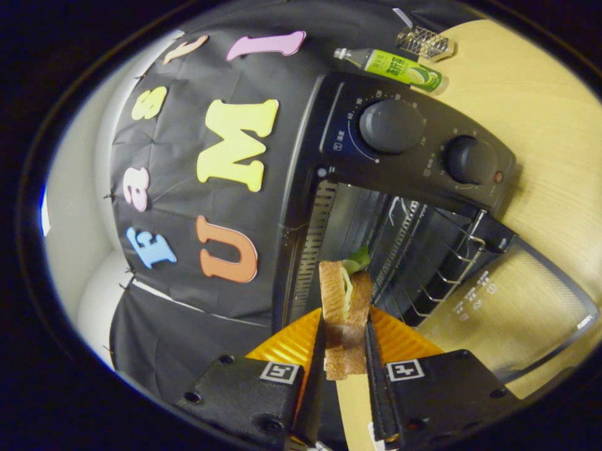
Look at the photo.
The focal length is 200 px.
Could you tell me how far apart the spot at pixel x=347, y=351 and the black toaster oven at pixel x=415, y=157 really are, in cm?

14.6 centimeters.

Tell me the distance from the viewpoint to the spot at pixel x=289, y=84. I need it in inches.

20.1 inches.

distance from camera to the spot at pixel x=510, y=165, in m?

0.093 meters.

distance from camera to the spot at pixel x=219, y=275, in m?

0.845 meters.

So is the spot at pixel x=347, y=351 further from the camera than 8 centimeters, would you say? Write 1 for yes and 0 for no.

1

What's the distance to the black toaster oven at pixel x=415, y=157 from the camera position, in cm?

10.6 centimeters.

